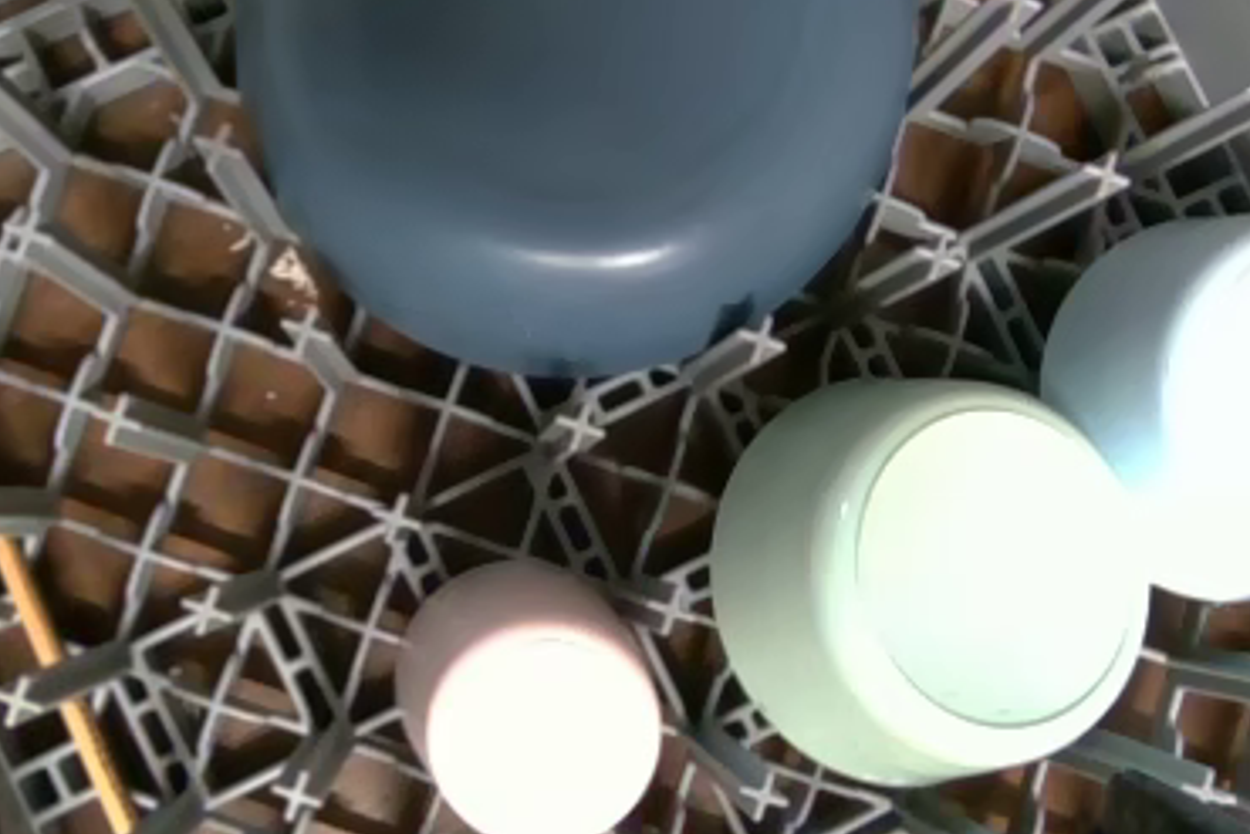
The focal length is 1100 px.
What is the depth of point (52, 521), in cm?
34.6
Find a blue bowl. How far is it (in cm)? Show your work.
Pixel: (576, 59)
Opposite edges: (255, 123), (896, 123)
Span in pixels = 896 - 255 = 641 px
True span ≈ 17.3 cm
Distance = focal length · true span / span in pixels = 1100 · 17.3 / 641 = 29.7 cm
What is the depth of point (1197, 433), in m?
0.294
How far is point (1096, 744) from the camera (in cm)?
35.7
